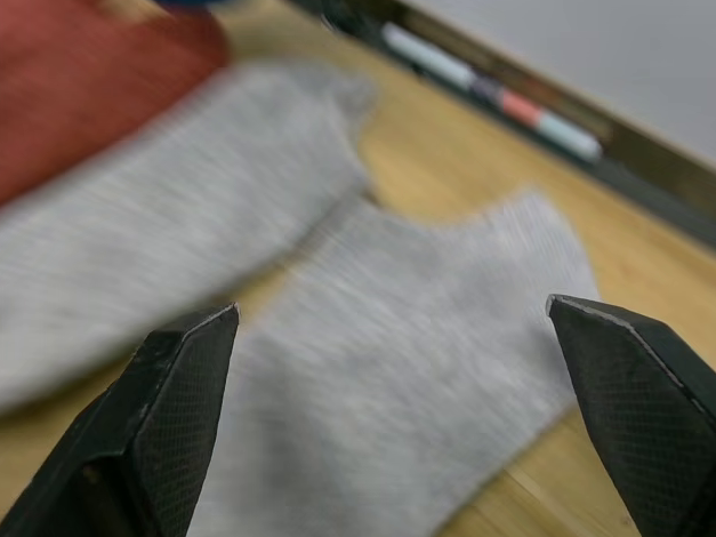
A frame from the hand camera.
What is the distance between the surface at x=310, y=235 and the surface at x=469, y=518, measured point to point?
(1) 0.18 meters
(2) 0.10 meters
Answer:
2
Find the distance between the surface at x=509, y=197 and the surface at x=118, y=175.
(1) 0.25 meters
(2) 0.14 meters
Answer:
2
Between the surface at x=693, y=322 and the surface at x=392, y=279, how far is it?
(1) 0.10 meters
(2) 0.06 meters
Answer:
1
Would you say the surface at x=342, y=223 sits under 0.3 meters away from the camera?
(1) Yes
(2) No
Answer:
1
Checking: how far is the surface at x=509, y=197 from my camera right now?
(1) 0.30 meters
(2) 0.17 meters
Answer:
2
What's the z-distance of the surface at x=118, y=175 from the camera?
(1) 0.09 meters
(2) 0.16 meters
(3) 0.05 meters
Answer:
2
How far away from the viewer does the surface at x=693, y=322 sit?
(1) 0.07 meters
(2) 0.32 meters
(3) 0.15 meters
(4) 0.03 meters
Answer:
3
